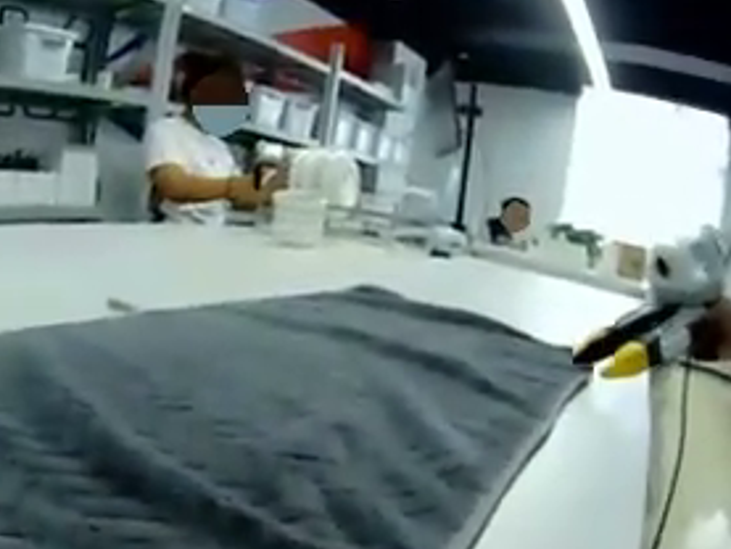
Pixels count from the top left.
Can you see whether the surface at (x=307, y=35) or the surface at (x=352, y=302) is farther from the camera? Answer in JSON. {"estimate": "surface at (x=307, y=35)"}
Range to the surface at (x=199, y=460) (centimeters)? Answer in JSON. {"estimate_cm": 21.8}
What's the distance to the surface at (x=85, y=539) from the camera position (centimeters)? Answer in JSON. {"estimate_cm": 14.8}
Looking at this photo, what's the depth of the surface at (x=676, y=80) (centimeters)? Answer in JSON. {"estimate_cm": 506.9}
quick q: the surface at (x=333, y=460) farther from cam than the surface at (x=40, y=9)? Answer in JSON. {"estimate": false}
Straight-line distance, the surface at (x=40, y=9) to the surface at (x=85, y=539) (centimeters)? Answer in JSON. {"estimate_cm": 319.5}
